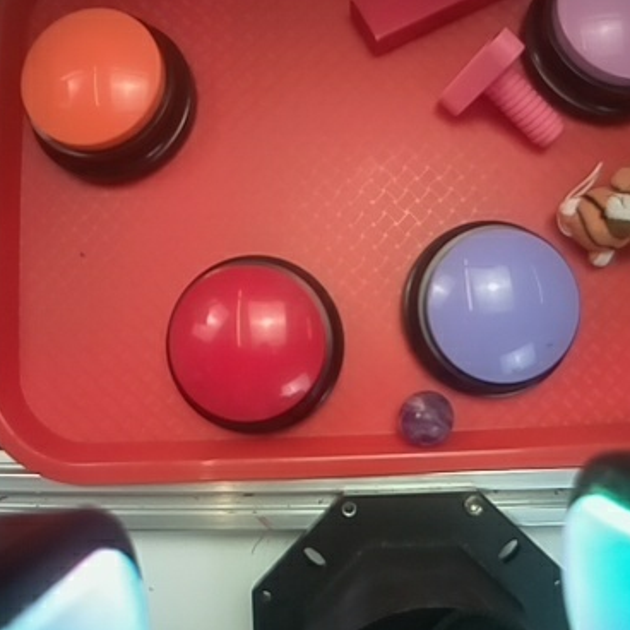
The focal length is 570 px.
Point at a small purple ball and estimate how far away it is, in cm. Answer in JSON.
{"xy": [427, 418], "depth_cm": 27.4}
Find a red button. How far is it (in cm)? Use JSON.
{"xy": [252, 343], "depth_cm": 25.3}
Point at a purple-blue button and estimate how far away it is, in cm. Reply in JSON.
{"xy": [497, 307], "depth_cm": 26.1}
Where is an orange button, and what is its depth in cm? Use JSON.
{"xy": [103, 84], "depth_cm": 26.5}
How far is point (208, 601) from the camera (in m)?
0.285
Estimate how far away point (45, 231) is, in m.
0.293
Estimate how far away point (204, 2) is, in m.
0.300
